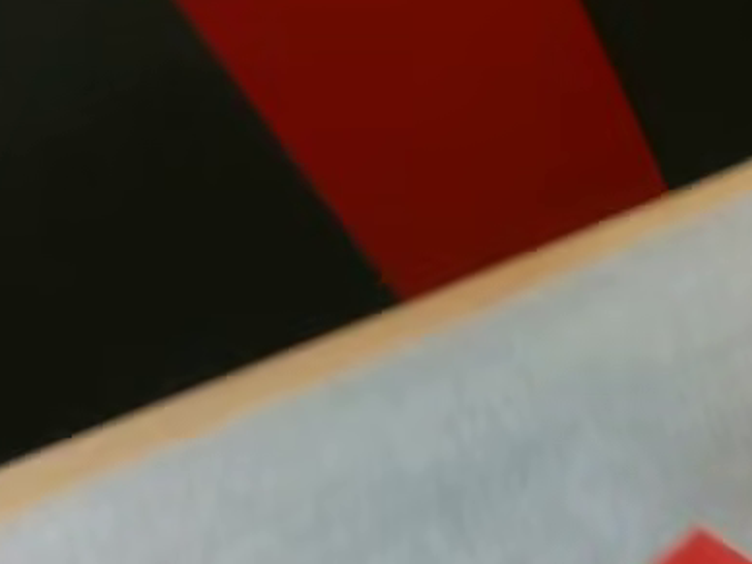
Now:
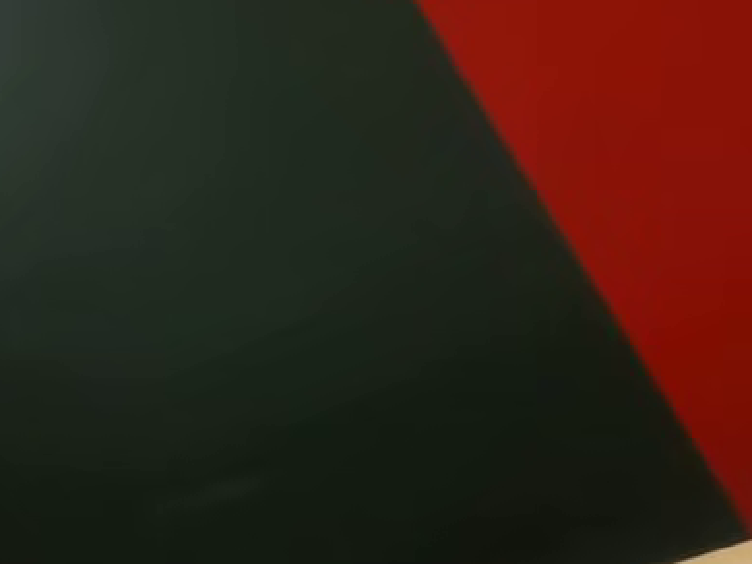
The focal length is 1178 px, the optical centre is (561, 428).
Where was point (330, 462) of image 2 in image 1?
out of view
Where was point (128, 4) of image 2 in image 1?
out of view
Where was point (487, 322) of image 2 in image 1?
[61, 71]
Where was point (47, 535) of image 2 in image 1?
out of view
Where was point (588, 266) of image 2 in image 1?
out of view
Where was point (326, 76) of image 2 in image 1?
out of view
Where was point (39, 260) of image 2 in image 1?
out of view
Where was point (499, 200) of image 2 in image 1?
out of view
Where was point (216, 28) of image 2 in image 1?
out of view
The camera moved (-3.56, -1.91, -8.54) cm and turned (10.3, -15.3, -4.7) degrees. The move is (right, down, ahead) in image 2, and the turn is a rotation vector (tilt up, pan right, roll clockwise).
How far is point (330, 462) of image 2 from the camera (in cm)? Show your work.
Same point in image 1: out of view, so can't triangulate
Depth ≈ 104.2 cm
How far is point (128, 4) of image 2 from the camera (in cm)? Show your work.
Same point in image 1: out of view, so can't triangulate
Depth ≈ 84.6 cm
